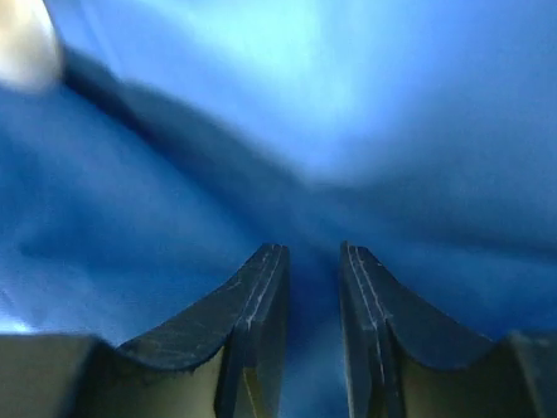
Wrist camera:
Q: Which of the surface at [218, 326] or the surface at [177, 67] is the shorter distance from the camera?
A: The surface at [218, 326] is closest.
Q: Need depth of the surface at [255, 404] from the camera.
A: Approximately 91 millimetres.
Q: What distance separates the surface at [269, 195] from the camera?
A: 156 millimetres or so.
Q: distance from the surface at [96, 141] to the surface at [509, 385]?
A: The distance is about 158 millimetres.
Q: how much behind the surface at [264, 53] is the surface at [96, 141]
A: The surface at [96, 141] sits 41 millimetres further back.
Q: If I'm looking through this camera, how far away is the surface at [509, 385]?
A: The depth is 36 millimetres.
